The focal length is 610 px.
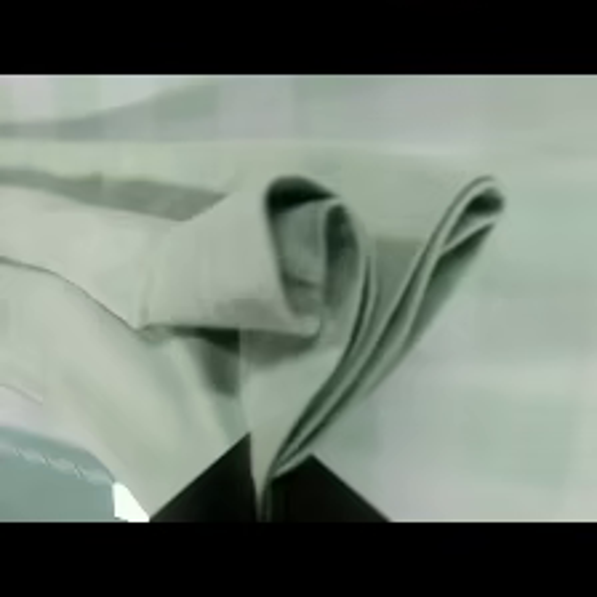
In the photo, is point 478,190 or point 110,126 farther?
point 110,126

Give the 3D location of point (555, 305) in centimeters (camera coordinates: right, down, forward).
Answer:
(10.8, -1.0, 22.4)

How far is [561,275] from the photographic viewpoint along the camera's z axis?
0.21 m

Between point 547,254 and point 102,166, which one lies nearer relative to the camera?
point 547,254

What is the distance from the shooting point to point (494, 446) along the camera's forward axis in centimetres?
24.9

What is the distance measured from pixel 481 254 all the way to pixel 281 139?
0.334ft

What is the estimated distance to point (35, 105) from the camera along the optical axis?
35.8cm

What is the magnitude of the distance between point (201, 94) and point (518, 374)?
0.625ft

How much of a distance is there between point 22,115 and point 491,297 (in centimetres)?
29.0

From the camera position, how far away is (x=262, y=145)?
27.8cm

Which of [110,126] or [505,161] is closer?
[505,161]

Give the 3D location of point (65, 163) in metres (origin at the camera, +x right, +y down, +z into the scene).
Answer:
(-0.110, -0.095, 0.347)

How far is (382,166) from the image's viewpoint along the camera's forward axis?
248 millimetres

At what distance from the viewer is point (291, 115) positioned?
0.27 meters

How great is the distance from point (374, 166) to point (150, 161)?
0.12m

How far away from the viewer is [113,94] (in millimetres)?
322

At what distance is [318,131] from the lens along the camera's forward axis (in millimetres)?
262

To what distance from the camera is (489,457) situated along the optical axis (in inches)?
9.91

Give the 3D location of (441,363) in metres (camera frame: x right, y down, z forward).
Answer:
(0.075, 0.013, 0.252)

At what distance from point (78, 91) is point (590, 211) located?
261mm

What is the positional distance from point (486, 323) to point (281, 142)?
0.12 m
